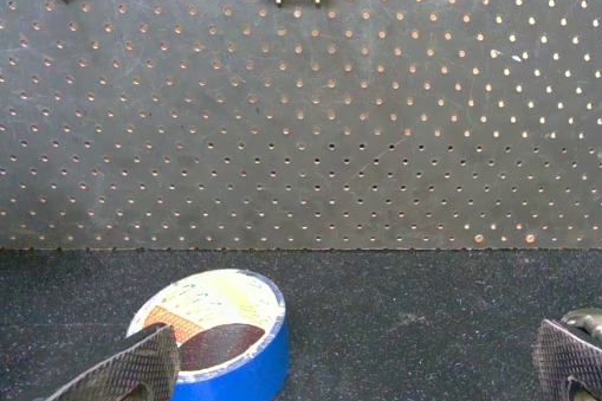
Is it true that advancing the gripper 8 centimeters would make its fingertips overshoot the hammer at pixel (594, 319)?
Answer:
no
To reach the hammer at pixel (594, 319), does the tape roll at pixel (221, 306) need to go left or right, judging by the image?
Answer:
right
